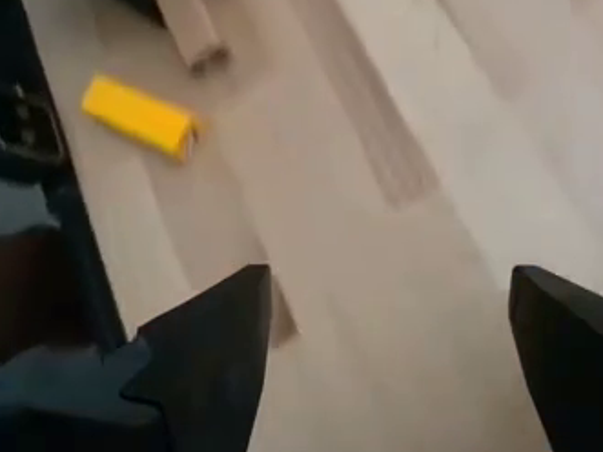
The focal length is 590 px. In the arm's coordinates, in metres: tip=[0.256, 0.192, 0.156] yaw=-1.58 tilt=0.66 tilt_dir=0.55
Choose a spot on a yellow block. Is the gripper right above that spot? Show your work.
Yellow block: pixel (144, 117)
Spot straight below the gripper: (507, 293)
Gap right in the image: about -0.183 m
Gap up in the image: about 0.094 m
Image right, in the arm's axes = (cos(yaw), sin(yaw)) = (cos(-1.58), sin(-1.58)) = (-0.009, -1.000)
Image up, in the arm's axes = (-sin(yaw), cos(yaw)) = (1.000, -0.009)
Move = gap right * image right + gap up * image up = -0.183 * (-0.009, -1.000) + 0.094 * (1.000, -0.009) = (0.096, 0.182) m
Target = tip + move = (0.256, 0.192) + (0.096, 0.182) = (0.352, 0.374) m
Distance to move = sqrt(0.096^2 + 0.182^2) = 0.206 m
Lined up (within 0.02 m)? 0.206 >= 0.02, so no
